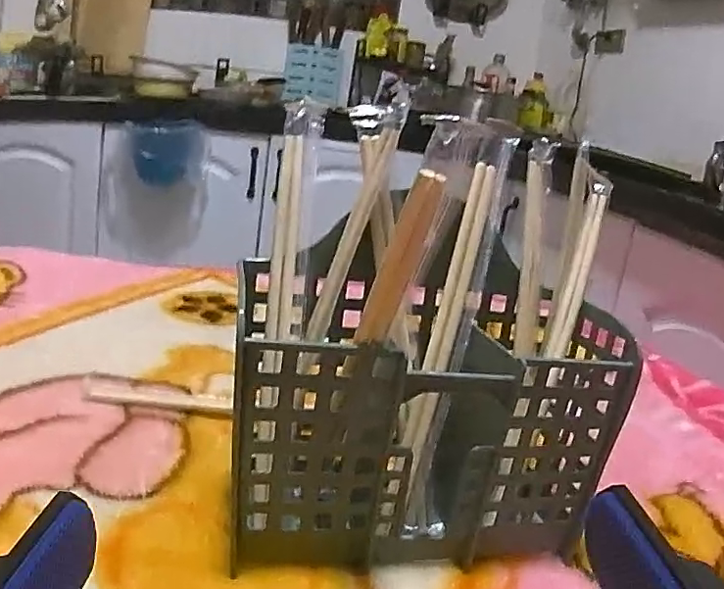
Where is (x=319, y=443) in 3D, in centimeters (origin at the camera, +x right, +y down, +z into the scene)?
(-1.6, 5.8, 23.1)

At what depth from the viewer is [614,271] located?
0.82m

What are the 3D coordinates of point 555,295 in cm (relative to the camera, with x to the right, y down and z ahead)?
(10.1, 0.0, 30.4)

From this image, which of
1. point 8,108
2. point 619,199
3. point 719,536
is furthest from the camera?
point 8,108

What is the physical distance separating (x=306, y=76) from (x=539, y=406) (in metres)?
1.83

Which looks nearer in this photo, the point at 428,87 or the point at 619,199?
the point at 619,199

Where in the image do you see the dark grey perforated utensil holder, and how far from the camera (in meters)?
(421, 460), 0.259 meters

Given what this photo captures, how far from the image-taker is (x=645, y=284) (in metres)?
0.75

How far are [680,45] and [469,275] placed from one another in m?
1.50

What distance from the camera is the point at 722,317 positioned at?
608 mm

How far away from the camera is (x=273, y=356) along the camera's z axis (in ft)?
0.71

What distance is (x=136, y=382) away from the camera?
0.39 meters

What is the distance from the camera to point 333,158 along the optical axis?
1.48 m

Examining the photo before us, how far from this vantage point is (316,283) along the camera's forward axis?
287 millimetres

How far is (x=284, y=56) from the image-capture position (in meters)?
1.88

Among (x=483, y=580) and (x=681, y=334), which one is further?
(x=681, y=334)

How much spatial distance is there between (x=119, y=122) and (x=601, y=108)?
4.457 ft

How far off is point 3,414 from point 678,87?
161.2 centimetres
